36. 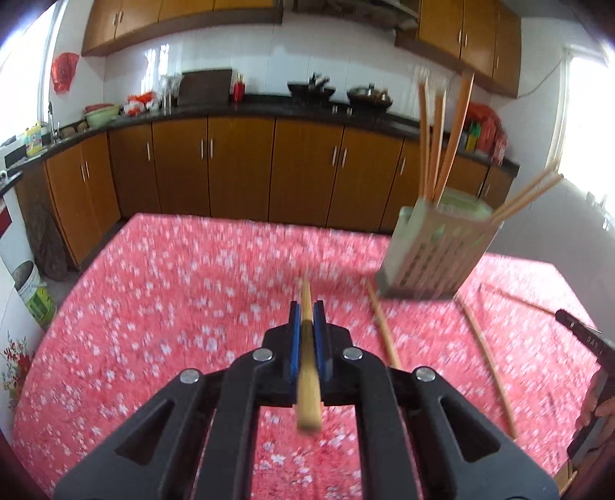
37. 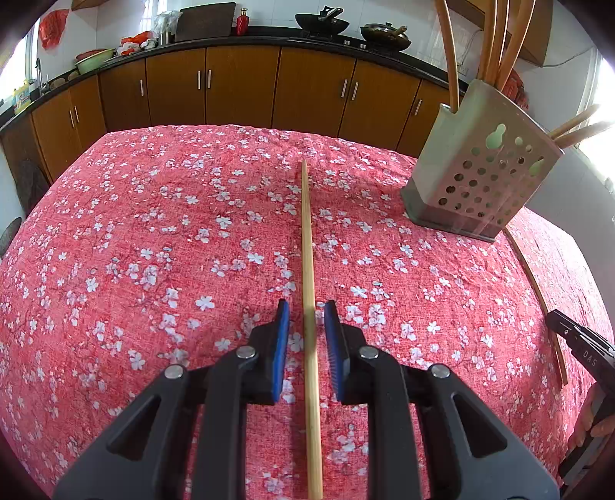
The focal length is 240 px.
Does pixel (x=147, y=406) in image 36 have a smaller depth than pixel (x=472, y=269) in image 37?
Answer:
Yes.
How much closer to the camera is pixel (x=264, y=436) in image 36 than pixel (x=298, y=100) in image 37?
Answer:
35.7 inches.
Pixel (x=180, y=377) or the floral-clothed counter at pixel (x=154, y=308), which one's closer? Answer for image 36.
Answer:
Pixel (x=180, y=377).
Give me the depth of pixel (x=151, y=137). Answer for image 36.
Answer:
About 42.4 inches.
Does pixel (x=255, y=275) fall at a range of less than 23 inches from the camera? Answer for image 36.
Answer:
Yes.
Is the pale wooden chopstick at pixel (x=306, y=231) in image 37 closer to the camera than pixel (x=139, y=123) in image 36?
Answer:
Yes.
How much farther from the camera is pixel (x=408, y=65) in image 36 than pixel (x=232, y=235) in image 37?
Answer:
46.3 inches.
